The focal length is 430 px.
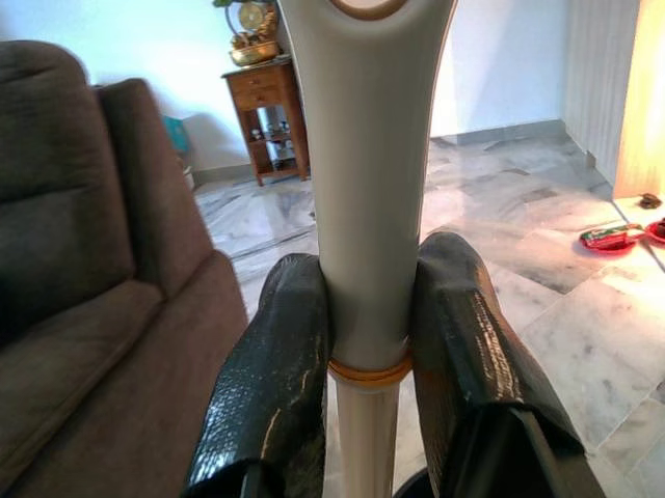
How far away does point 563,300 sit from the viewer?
3.828 ft

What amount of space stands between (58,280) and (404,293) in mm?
832

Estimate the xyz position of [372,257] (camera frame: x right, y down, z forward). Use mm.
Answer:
(7, 2, 78)

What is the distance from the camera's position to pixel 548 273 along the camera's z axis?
4.198ft

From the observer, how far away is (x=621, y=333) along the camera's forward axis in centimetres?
102.3

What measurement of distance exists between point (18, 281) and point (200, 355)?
1.115 feet

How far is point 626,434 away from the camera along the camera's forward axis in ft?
2.632

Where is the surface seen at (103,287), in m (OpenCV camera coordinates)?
(-0.412, 0.074, 0.752)

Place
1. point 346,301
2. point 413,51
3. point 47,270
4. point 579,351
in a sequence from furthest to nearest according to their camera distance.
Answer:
point 579,351, point 47,270, point 346,301, point 413,51

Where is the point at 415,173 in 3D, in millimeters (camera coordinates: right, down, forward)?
(14, -13, 74)

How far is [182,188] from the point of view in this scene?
2.720 feet

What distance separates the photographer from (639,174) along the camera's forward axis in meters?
1.482

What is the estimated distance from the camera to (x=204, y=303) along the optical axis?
2.747 feet

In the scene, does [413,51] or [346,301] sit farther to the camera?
[346,301]

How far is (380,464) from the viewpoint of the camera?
0.434ft

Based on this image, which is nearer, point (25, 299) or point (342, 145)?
point (342, 145)

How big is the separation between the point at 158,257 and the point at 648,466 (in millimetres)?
947

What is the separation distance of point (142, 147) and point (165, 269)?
8.83 inches

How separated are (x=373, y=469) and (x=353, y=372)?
5.3cm

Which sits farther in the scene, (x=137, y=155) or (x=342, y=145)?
(x=137, y=155)

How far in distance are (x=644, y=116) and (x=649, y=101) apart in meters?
0.049

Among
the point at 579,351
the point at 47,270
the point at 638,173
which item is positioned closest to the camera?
the point at 47,270

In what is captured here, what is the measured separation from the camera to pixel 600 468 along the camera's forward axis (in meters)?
0.757
